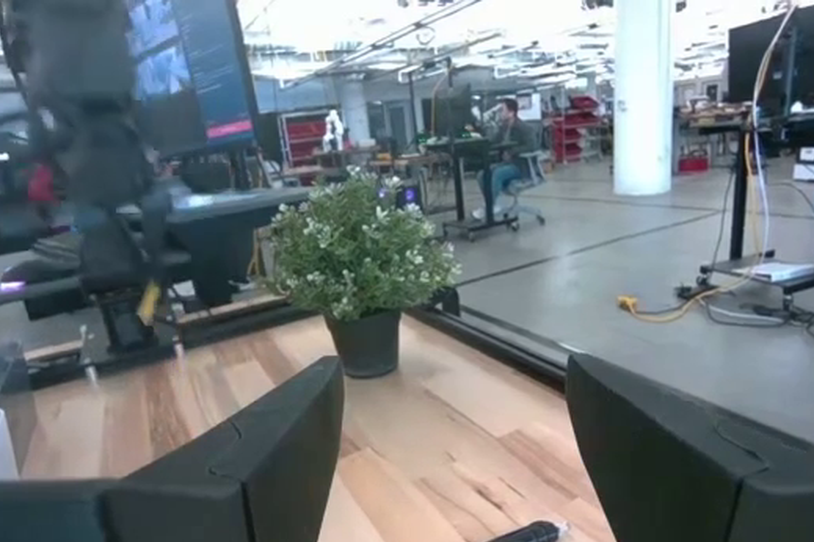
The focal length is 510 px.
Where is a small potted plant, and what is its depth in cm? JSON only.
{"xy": [364, 265], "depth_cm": 48.7}
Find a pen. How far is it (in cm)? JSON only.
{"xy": [541, 533], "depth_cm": 31.5}
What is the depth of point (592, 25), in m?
5.149
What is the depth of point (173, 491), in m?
0.048
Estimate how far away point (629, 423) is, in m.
0.083
